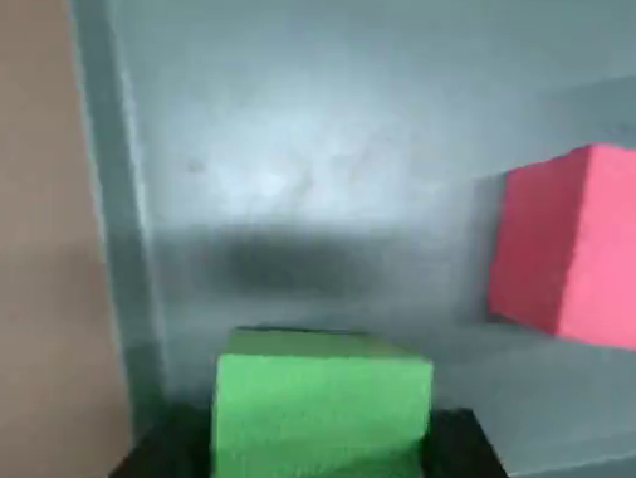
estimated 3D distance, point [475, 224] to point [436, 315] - 4 centimetres
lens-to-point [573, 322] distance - 14 centimetres
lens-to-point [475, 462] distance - 10 centimetres
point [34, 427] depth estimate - 19 centimetres
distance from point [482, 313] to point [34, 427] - 19 centimetres
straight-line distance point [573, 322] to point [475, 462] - 6 centimetres
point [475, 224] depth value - 20 centimetres
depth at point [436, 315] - 20 centimetres
